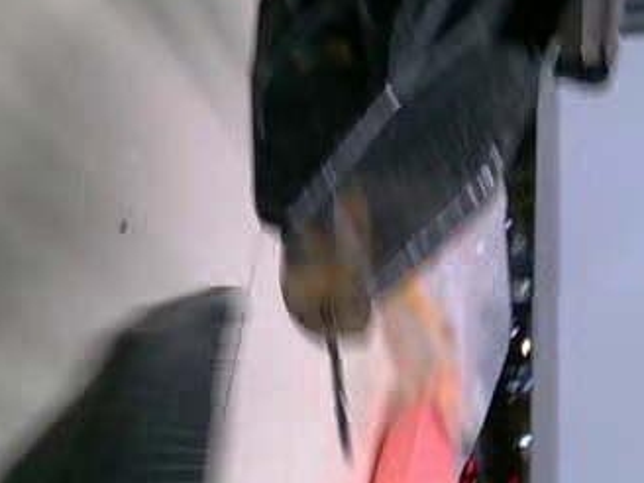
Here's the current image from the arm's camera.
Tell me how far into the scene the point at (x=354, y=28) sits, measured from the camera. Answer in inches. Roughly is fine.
3 in

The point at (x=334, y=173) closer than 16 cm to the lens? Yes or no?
Yes

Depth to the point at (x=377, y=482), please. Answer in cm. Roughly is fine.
40 cm

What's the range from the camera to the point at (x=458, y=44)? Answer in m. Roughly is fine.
0.08 m

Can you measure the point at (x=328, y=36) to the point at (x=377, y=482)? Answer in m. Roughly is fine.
0.35 m

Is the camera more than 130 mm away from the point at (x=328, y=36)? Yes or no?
No

